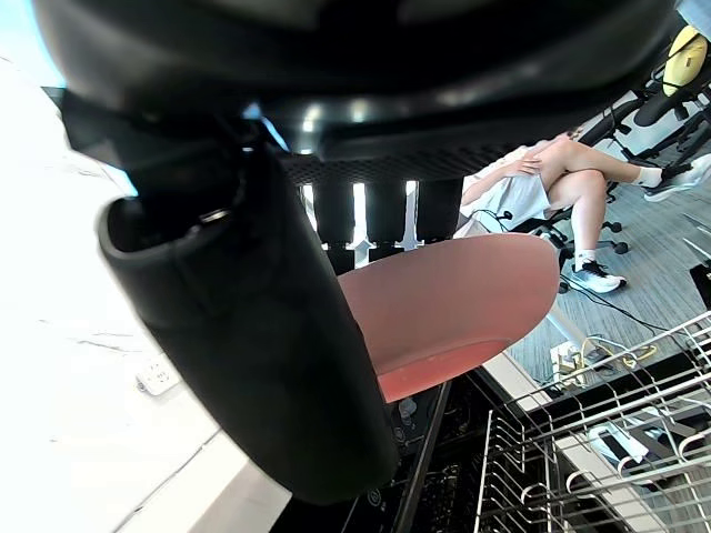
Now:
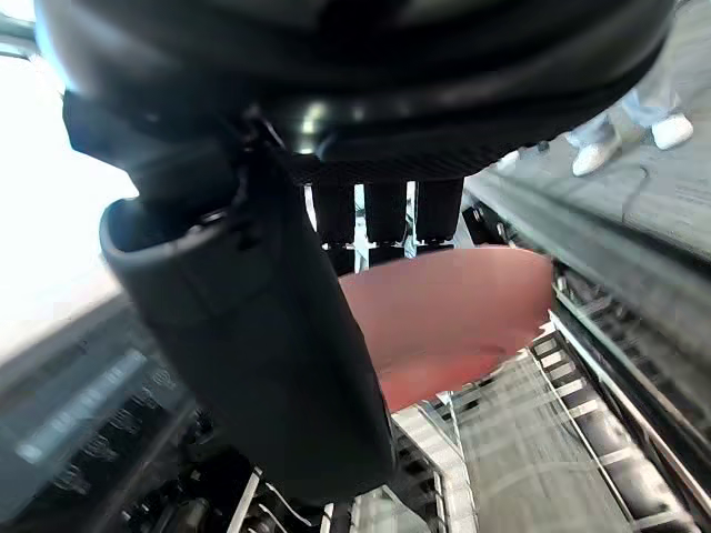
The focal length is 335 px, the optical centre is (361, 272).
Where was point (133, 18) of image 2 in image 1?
on the gripper
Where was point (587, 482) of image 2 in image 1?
out of view
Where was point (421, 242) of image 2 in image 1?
on the gripper
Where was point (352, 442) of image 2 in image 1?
on the gripper
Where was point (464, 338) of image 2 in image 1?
moved
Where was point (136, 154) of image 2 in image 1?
on the gripper
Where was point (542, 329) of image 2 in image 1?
moved
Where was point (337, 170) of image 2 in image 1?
on the gripper
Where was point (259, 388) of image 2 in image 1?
on the gripper
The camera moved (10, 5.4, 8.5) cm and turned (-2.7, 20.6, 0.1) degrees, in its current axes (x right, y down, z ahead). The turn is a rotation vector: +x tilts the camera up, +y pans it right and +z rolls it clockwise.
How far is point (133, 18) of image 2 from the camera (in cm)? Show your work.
Same point in image 1: it moves with the camera, so can't triangulate
Depth ≈ 3.8 cm
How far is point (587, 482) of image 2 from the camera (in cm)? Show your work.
Same point in image 1: out of view, so can't triangulate
Depth ≈ 62.2 cm
